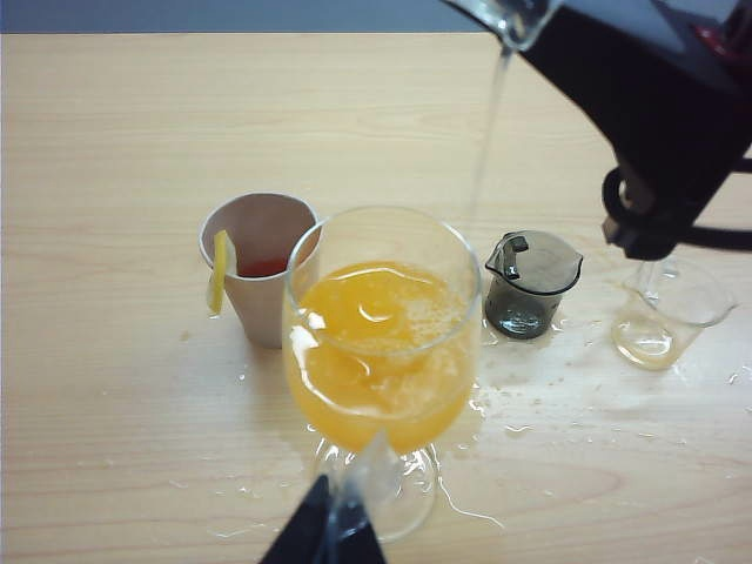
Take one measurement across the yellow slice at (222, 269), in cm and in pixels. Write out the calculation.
True size ≈ 4.8 cm
Opposite edges: (217, 315), (227, 234)
Size in pixels = √((227 - 217)² + (315 - 234)²) = 82 px
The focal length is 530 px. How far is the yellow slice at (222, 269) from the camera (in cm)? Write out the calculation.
Distance = focal length × true size / size in pixels = 530 × 4.8 / 82 = 31.0 cm
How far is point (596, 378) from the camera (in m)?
0.377
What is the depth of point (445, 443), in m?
0.345
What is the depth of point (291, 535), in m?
0.079
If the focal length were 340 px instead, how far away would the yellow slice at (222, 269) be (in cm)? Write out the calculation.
Distance = focal length × true size / size in pixels = 340 × 4.8 / 82 = 19.9 cm
